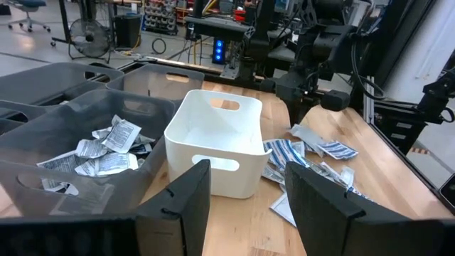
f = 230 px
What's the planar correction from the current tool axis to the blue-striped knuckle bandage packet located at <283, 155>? 85 mm to the right, 128 mm down
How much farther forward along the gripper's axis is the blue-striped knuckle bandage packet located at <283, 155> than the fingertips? approximately 276 mm
